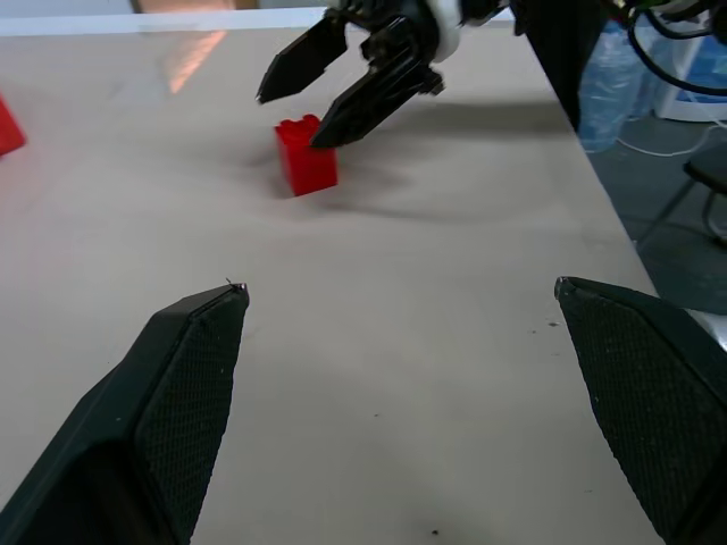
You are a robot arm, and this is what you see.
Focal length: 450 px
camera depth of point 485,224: 26.0 cm
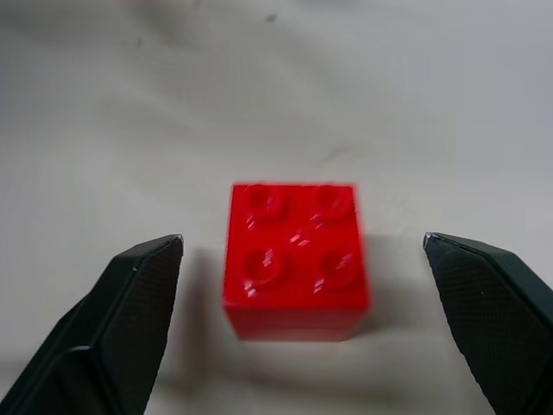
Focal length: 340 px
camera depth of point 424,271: 10.2 cm
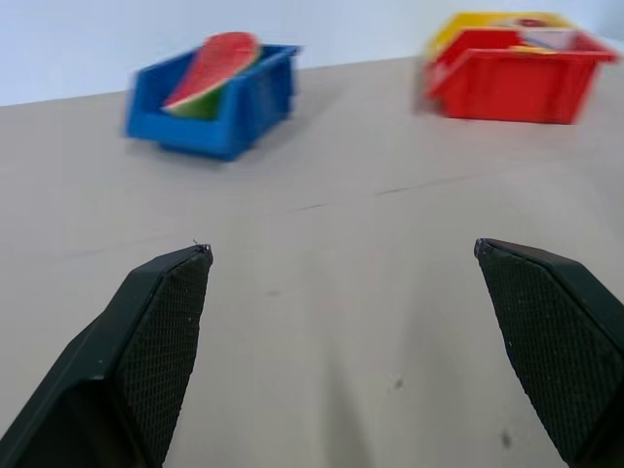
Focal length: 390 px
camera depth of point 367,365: 18.6 cm
